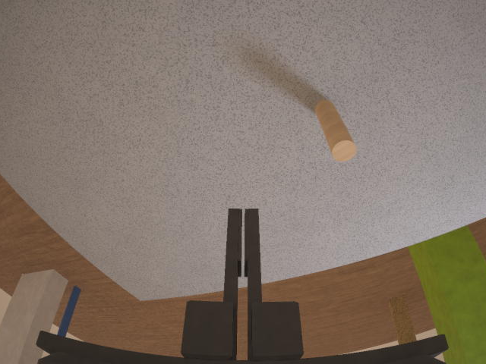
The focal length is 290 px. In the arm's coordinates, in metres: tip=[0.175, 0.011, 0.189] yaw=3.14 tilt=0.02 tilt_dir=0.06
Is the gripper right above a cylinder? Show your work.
Cylinder: at (335, 131)
Where the gripper would land: (247, 88)
Error right in the image ≈ 0.063 m
Error up in the image ≈ -0.009 m
Image right, in the arm's axes = (cos(yaw), sin(yaw)) = (cos(3.14), sin(3.14)) = (-1.000, 0.002)
Image up, in the arm's axes = (-sin(yaw), cos(yaw)) = (-0.002, -1.000)
Move = error right * image right + error up * image up = 0.063 * (-1.000, 0.002) + (-0.009) * (-0.002, -1.000) = (-0.063, 0.009) m
New position = tip + move = (0.175, 0.011) + (-0.063, 0.009) = (0.112, 0.020) m
Length of the move = sqrt((-0.063)^2 + 0.009^2) = 0.064 m
Lined up (within 0.02 m)? 0.064 >= 0.02, so no
